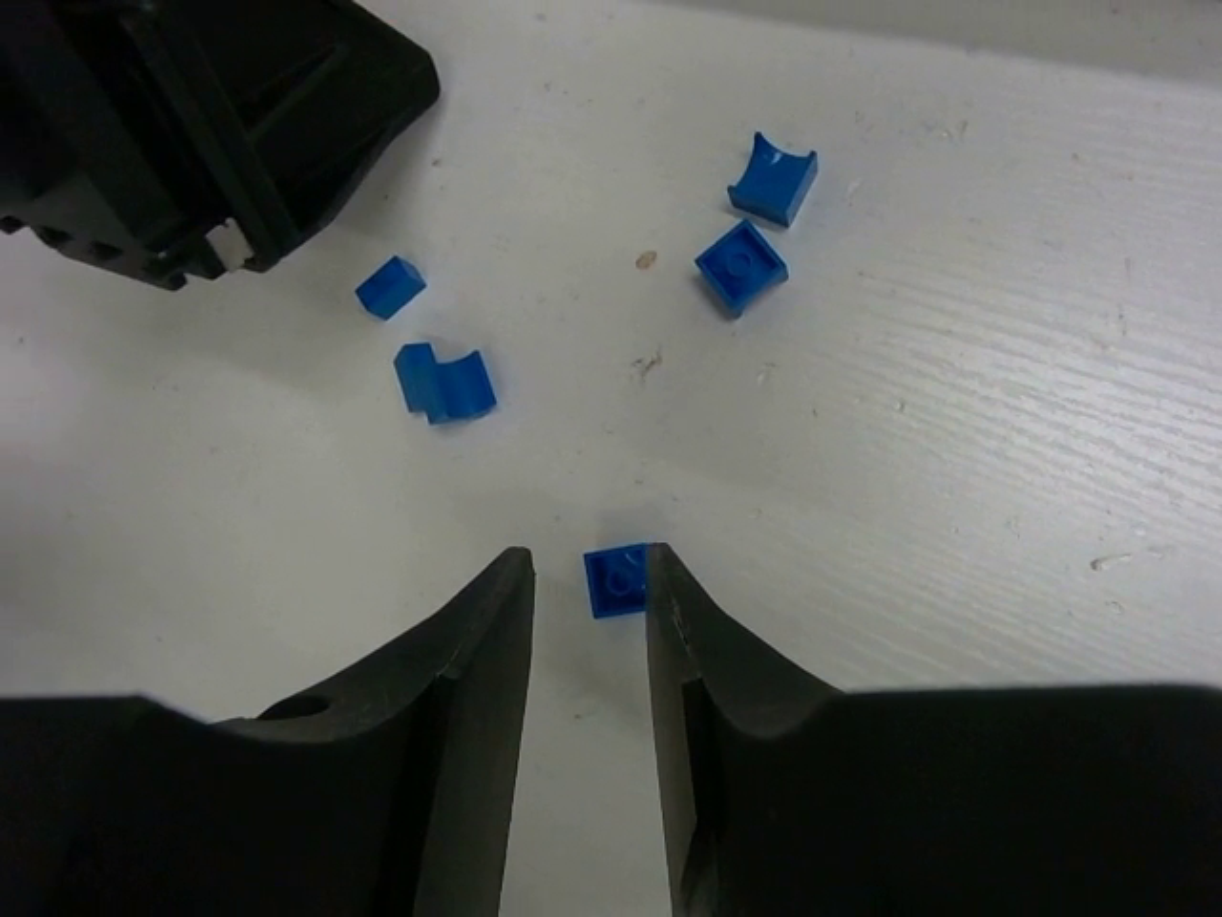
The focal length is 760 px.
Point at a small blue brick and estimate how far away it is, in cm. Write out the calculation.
Pixel: (396, 281)
Opposite edges: (366, 309), (413, 267)
Span in the image = √((413 − 366)² + (309 − 267)²) = 63 px
True span ≈ 1.7 cm
Distance = focal length × true span ÷ span in the image = 760 × 1.7 ÷ 63 = 20.5 cm
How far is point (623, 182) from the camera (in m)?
0.195
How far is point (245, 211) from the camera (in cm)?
14.5
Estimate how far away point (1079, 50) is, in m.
0.166
